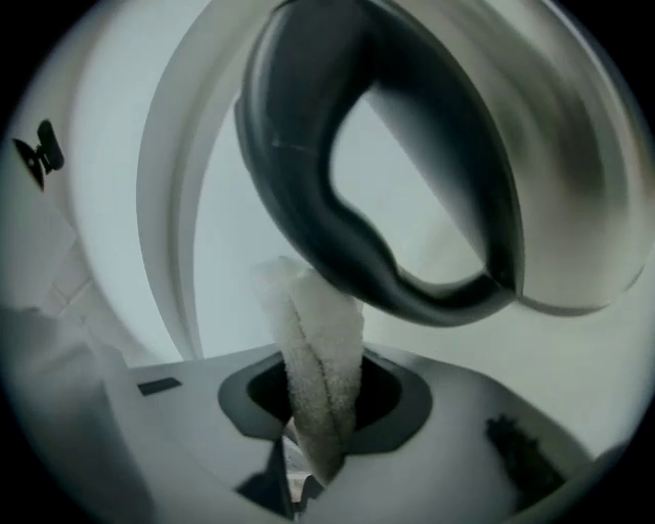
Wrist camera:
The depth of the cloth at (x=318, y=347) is 7 cm.
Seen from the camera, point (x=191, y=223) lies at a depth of 46 cm.
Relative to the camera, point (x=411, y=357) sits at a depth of 7 cm.
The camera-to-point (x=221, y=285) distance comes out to 60 cm.
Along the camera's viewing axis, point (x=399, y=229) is 30 cm out.
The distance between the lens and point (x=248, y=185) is 40 cm.
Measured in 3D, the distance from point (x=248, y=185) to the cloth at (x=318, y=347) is 48 cm.
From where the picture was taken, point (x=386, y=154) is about 34 cm away.
